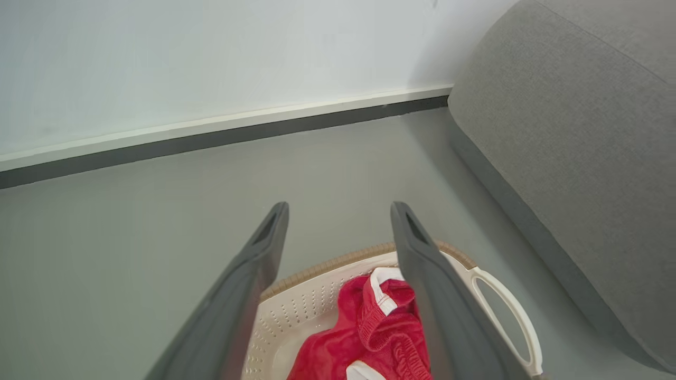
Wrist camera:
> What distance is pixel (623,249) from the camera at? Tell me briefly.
Pixel (623,249) appears at a camera distance of 29.4 centimeters.
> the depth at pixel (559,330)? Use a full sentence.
The distance between the camera and pixel (559,330) comes out to 40.5 centimeters.
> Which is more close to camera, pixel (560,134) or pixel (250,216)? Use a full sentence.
Between pixel (560,134) and pixel (250,216), the one that comes first in depth is pixel (560,134).
